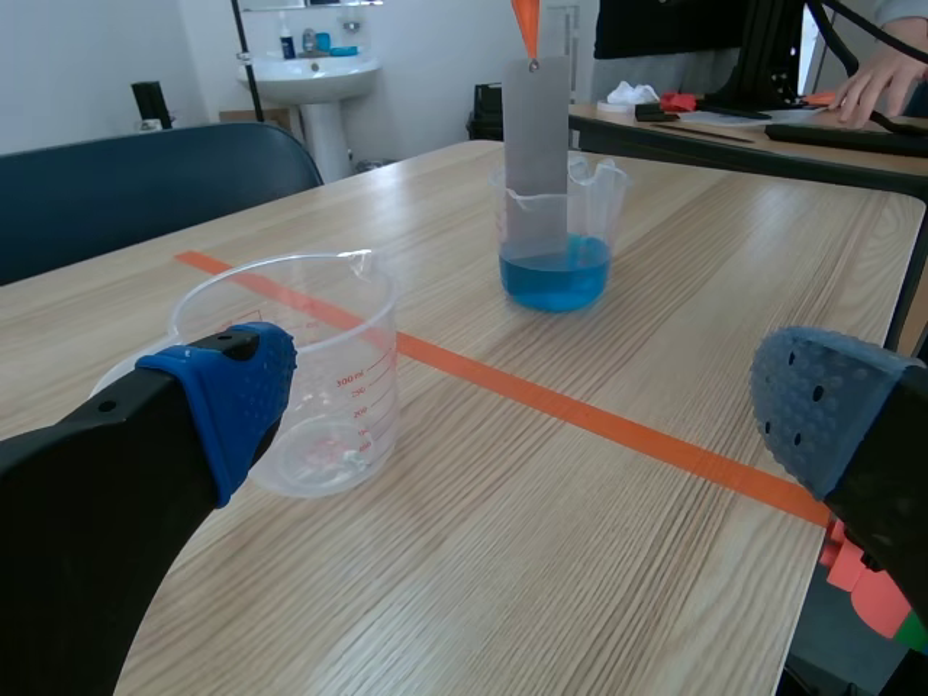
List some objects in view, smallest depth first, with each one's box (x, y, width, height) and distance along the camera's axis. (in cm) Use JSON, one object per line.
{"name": "clear plastic measuring cup", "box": [146, 251, 254, 246], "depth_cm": 23.2}
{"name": "orange tape strip", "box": [175, 251, 654, 277], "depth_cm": 24.6}
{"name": "clear plastic measuring cup", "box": [490, 154, 141, 158], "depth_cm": 36.7}
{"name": "dark blue chair", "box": [0, 123, 322, 163], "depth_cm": 59.2}
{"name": "black keyboard", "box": [766, 125, 162, 32], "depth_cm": 69.6}
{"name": "white crumpled tissue", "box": [597, 81, 63, 32], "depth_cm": 101.0}
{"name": "white pedestal sink", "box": [252, 55, 128, 128], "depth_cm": 222.4}
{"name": "blue cup", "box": [316, 32, 16, 20], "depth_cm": 237.0}

